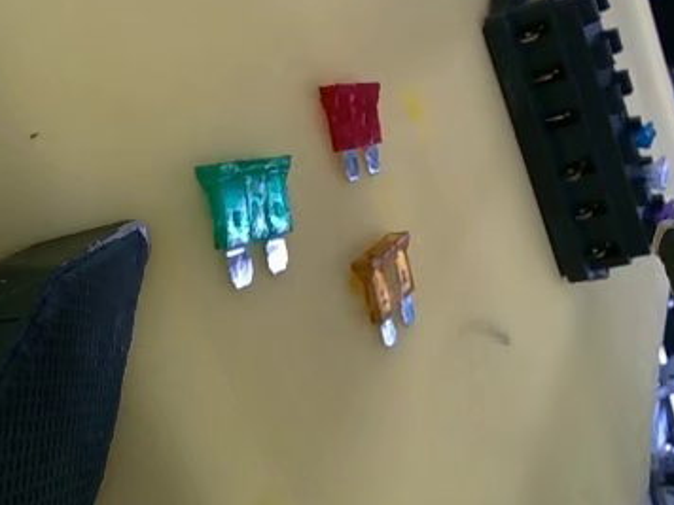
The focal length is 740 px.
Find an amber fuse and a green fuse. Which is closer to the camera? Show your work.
Amber fuse: at (381, 277), depth ≈ 14.2 cm
Green fuse: at (245, 205), depth ≈ 11.5 cm
Depths: 11.5 < 14.2
Answer: green fuse
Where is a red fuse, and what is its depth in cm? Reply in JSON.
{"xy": [349, 114], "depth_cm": 14.7}
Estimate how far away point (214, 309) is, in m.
0.108
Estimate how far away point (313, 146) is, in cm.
14.1
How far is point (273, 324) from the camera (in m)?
0.118
